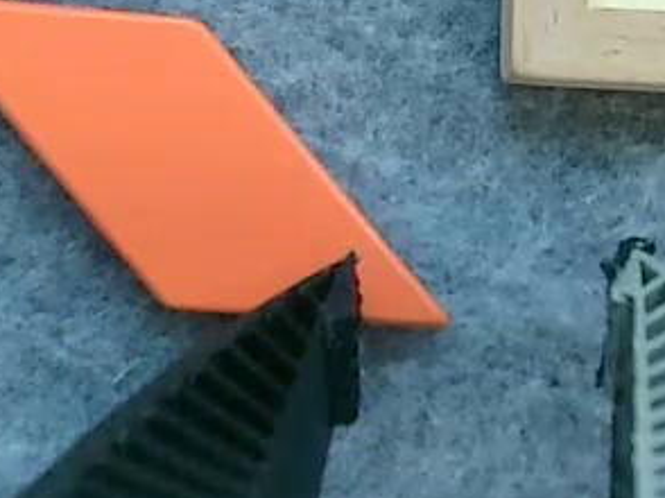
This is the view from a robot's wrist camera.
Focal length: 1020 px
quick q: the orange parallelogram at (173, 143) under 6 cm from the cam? No.
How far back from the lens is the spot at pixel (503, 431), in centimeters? 13.3 cm.
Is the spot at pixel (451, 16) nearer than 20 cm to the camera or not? Yes.
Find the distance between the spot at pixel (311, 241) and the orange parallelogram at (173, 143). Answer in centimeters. 2.0 cm.
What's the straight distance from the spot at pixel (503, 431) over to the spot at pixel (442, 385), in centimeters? 1.0 cm.
